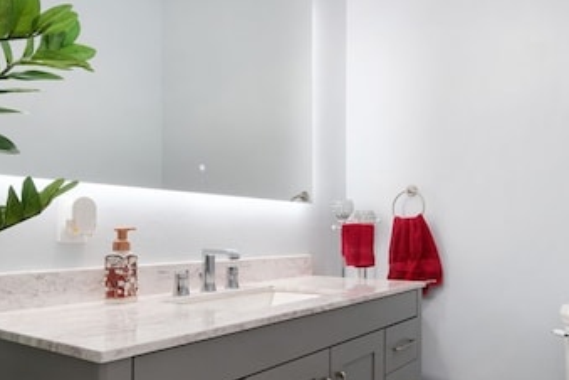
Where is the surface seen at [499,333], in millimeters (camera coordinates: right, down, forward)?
(889, 593, 1810)

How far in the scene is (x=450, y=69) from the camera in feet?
6.77

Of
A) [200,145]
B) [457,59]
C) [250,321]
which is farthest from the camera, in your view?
[457,59]

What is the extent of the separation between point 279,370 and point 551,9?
1.71 meters

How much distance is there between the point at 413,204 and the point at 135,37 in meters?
1.25

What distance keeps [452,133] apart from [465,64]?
30 cm

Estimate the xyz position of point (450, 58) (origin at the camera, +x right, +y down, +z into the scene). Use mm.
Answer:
(732, -573, 2067)

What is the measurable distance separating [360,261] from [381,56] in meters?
0.99

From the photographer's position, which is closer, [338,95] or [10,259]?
[10,259]

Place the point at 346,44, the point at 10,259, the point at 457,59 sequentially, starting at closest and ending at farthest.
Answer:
the point at 10,259 → the point at 457,59 → the point at 346,44

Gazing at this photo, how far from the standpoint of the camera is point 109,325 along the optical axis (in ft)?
3.39

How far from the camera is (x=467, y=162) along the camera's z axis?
197cm

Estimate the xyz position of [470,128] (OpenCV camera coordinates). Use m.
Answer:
(0.80, -0.26, 1.98)

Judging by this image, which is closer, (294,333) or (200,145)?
(294,333)

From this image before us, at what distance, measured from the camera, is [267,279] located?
1.87m

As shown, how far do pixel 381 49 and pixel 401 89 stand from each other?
0.23 meters

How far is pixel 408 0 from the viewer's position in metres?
2.23

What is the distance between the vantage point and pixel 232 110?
1.87 meters

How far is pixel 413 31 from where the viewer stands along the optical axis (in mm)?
2201

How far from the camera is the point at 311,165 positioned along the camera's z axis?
217 cm

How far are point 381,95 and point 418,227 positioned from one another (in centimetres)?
68

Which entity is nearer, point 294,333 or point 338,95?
point 294,333

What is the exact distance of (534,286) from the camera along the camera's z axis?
1.74 meters
